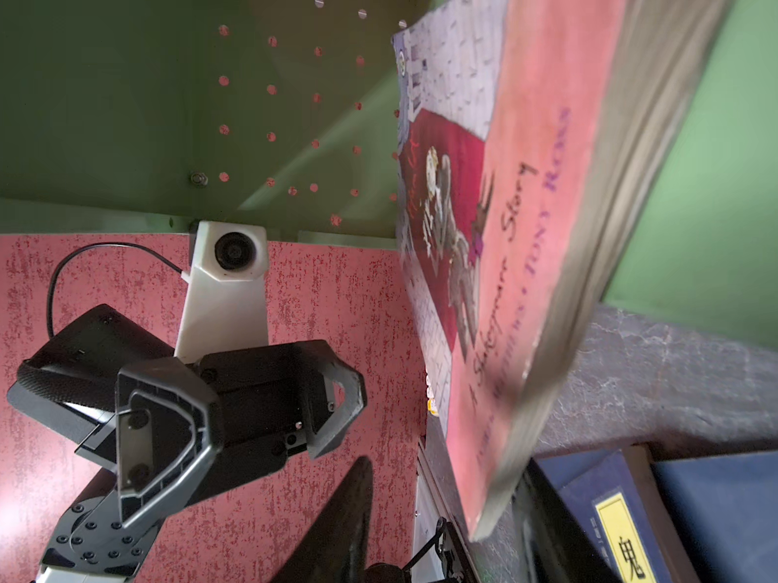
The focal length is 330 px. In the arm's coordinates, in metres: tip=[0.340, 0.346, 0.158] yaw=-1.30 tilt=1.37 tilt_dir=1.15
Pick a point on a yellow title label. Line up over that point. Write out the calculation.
Yellow title label: pixel (612, 511)
Spot straight below the gripper: (768, 451)
Offset right in the image ≈ -0.065 m
Offset up in the image ≈ -0.041 m
Image right, in the arm's axes = (cos(yaw), sin(yaw)) = (cos(-1.30), sin(-1.30)) = (0.267, -0.964)
Image up, in the arm's axes = (-sin(yaw), cos(yaw)) = (0.964, 0.267)
Move = offset right × image right + offset up × image up = -0.065 × (0.267, -0.964) + (-0.041) × (0.964, 0.267) = (-0.057, 0.052) m
Goal = tip + move = (0.340, 0.346) + (-0.057, 0.052) = (0.283, 0.398) m
Distance to move = √((-0.057)² + 0.052²) = 0.077 m
Lined up already (within 0.02 m)? 0.077 ≥ 0.02, so no
